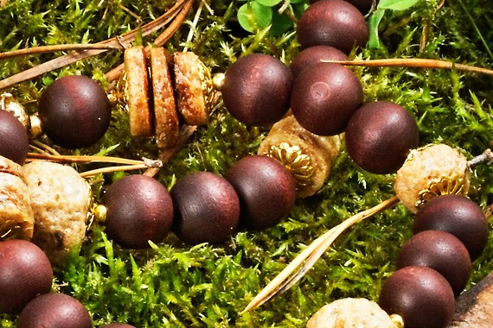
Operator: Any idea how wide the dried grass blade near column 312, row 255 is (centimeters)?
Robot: About 0.3 cm across.
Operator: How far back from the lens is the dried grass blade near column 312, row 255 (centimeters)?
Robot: Somewhere near 20.8 cm.
